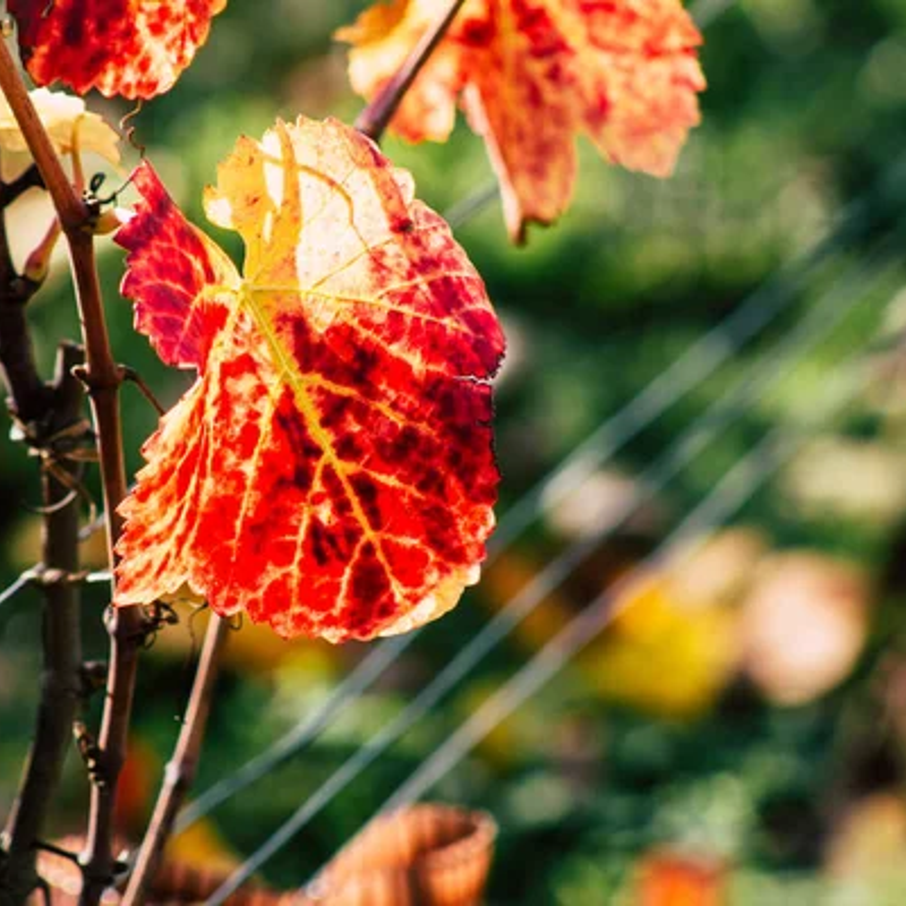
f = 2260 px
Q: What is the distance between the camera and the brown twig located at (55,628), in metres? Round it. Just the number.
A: 0.53
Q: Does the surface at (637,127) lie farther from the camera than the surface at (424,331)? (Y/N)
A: Y
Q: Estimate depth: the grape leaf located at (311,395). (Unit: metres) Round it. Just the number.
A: 0.46
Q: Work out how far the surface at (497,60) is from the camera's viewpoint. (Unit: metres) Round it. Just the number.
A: 0.58
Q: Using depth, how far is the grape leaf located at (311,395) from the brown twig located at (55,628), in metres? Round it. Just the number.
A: 0.11
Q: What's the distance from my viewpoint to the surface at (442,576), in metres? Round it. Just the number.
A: 0.46
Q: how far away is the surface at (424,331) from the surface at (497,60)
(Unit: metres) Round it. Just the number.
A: 0.15
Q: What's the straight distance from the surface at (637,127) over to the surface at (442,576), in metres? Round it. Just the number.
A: 0.17
